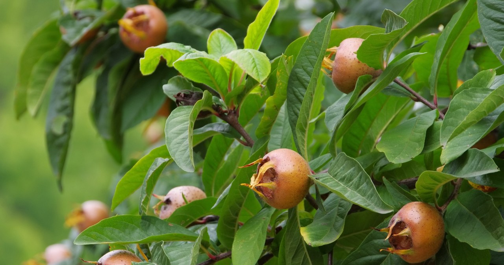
Is the yellow-brown fruit at pixel (x=281, y=178)'s width bigger than 3 inches? Answer yes or no. Answer: no
Say the depth of the large green leaf at pixel (x=306, y=83). Answer in inches. Round it. Answer: 20 inches
